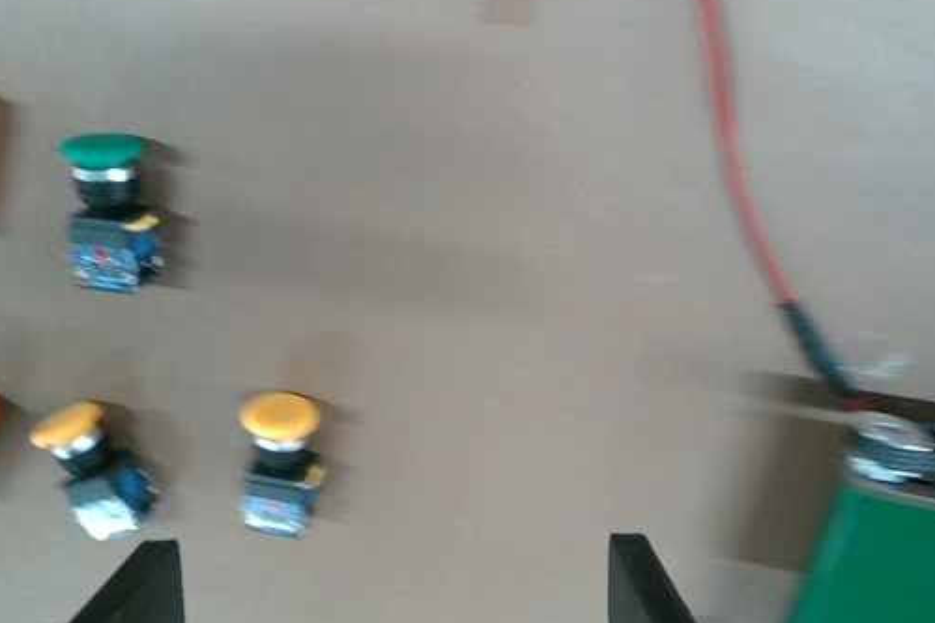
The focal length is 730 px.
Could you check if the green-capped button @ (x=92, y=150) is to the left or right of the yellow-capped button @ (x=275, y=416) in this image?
Left

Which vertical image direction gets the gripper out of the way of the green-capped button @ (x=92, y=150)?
Down

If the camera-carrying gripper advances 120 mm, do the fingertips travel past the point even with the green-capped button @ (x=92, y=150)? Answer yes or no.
No

